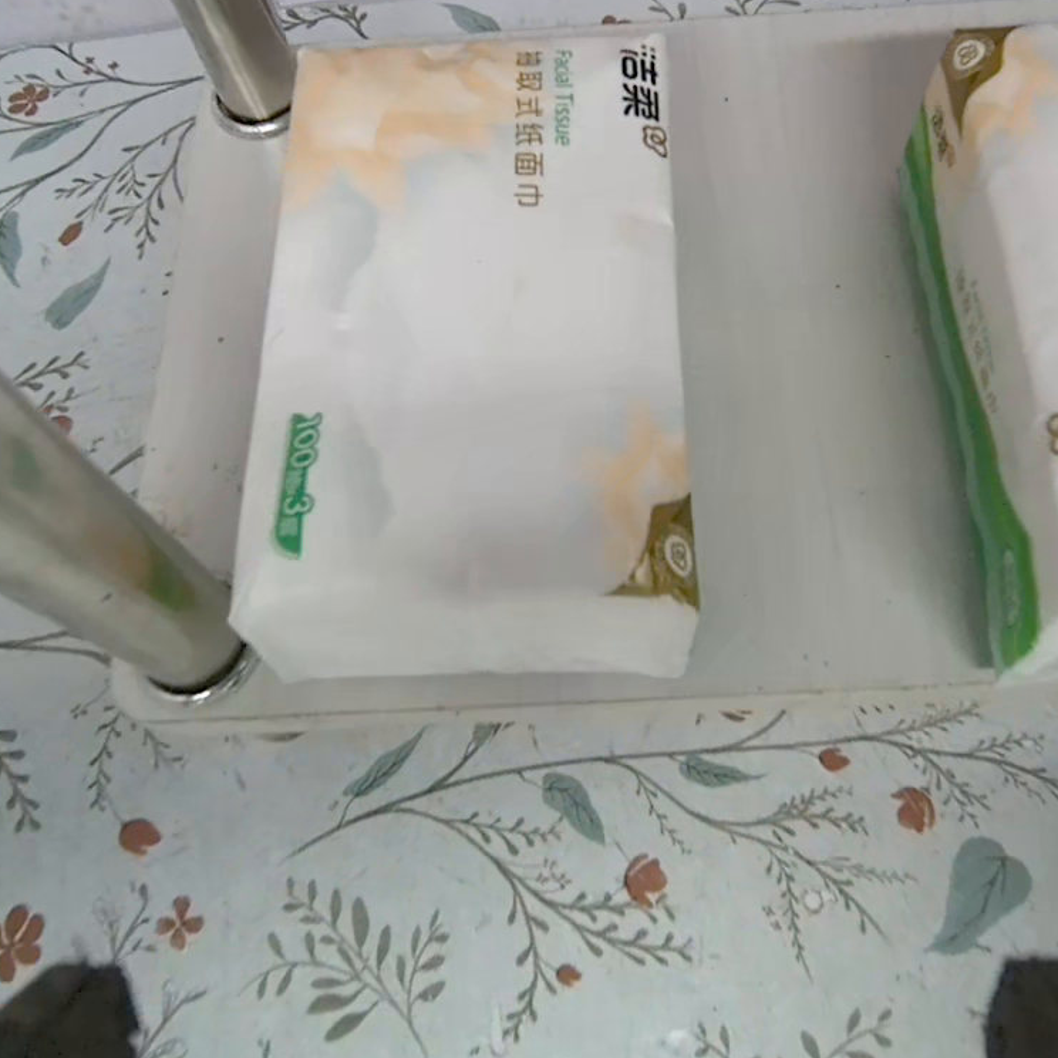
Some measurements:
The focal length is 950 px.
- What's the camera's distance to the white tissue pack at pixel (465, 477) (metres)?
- 0.169 m
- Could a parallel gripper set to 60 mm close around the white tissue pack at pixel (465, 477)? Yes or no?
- No
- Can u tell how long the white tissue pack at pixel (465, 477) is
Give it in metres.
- 0.132 m
